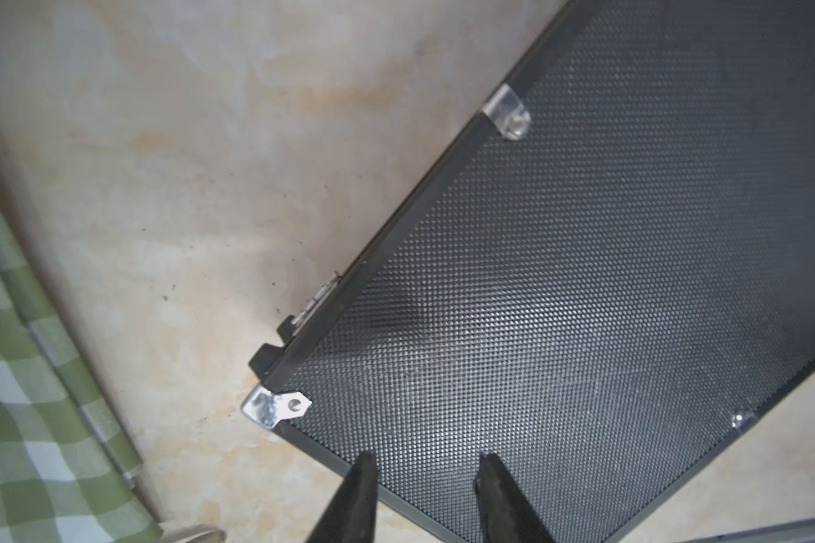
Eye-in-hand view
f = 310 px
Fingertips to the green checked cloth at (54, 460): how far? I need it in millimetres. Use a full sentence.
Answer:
The straight-line distance between the gripper tips and the green checked cloth at (54, 460) is 208 millimetres.
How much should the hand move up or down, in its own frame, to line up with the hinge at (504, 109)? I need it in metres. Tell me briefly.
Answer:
Go 0.09 metres up.
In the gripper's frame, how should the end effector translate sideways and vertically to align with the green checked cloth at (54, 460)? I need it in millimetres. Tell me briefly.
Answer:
Shift 193 millimetres to the left and 66 millimetres down.
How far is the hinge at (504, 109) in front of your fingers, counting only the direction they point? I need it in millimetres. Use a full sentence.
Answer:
Depth-wise, along the approach, the hinge at (504, 109) lies in front of the fingers by 54 millimetres.
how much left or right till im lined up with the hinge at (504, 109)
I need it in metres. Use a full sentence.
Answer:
The lateral offset of the hinge at (504, 109) from the gripper fingertips is 0.03 metres to the right.
